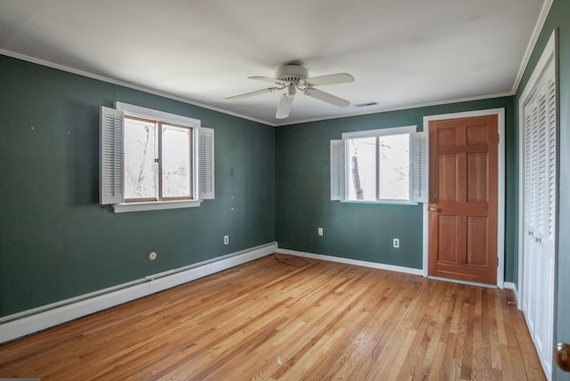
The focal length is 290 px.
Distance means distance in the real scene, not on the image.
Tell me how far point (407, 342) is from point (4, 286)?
3.36 metres

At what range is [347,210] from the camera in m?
4.76

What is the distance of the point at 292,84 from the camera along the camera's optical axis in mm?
2697

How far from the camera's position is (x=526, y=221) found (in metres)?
2.76

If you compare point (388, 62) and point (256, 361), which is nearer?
point (256, 361)

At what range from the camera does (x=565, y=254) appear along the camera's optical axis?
57.7 inches

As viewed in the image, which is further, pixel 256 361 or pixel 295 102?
pixel 295 102

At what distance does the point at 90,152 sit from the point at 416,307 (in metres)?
3.70

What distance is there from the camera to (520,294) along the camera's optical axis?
3.05 meters

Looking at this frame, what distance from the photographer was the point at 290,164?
5340 millimetres

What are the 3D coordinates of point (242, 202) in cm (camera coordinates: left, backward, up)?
(69, -481, -20)

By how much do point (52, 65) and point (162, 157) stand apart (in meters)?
1.35

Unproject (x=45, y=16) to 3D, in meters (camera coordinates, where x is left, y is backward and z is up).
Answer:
(1.55, -1.91, 1.13)

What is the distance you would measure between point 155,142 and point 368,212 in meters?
3.17

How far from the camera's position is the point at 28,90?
2560 millimetres

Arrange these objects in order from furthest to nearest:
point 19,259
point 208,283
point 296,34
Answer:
1. point 208,283
2. point 19,259
3. point 296,34

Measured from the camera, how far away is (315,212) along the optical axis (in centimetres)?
509

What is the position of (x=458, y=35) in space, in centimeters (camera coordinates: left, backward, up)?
(-128, -215, 114)

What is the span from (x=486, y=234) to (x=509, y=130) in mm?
1305

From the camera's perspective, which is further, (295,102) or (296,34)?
(295,102)

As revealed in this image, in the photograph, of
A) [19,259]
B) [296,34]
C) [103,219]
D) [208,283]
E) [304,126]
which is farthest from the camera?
[304,126]

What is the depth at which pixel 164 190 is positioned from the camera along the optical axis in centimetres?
370

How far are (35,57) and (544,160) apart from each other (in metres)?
4.08
